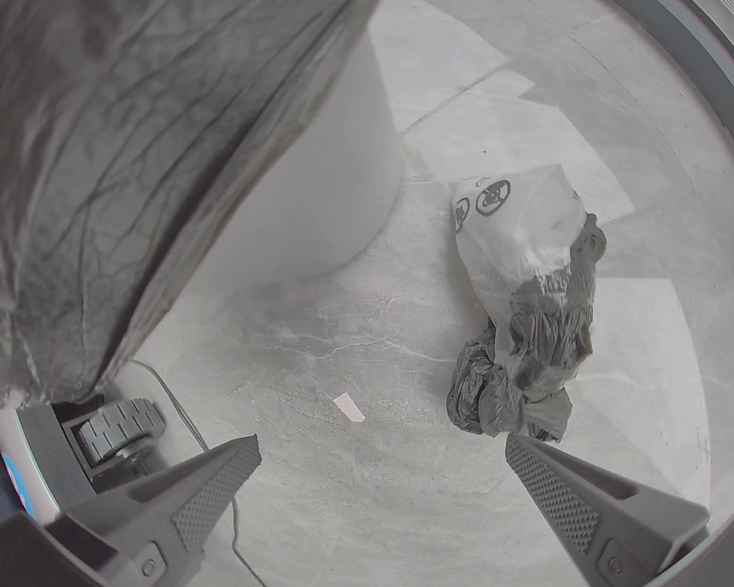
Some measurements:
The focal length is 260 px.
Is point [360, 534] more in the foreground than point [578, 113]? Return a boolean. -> false
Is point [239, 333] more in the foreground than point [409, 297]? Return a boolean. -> false
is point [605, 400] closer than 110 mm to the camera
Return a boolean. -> false
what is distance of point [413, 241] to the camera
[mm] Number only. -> 209
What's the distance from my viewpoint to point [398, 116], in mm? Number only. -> 204
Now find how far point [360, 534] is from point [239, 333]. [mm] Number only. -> 264
